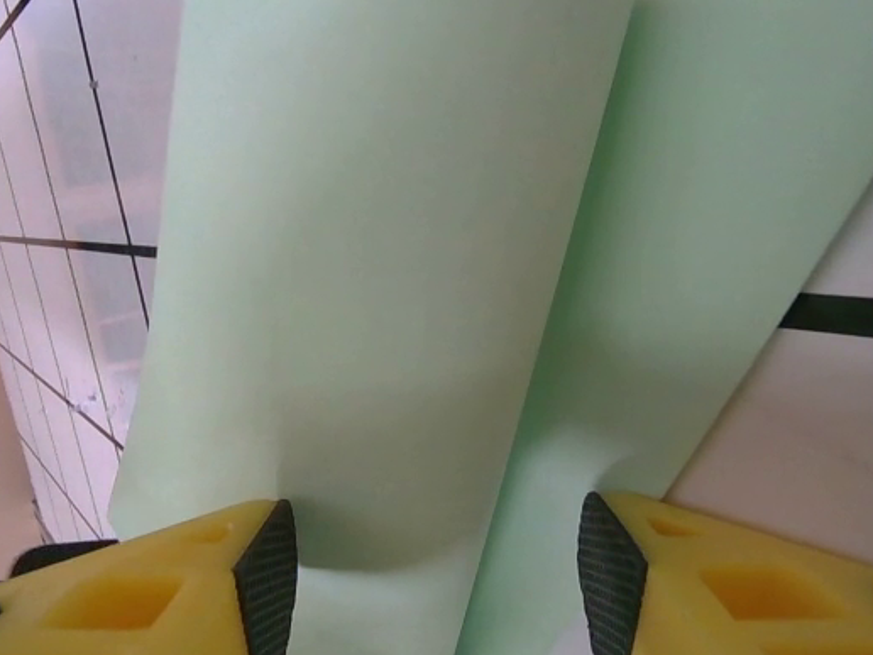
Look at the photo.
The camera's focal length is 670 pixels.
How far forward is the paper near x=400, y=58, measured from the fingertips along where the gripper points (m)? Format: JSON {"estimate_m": 0.009}
